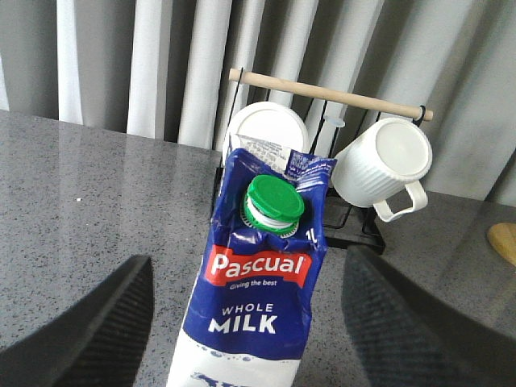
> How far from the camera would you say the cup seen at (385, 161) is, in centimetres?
41.6 centimetres
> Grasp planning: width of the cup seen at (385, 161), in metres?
0.116 metres
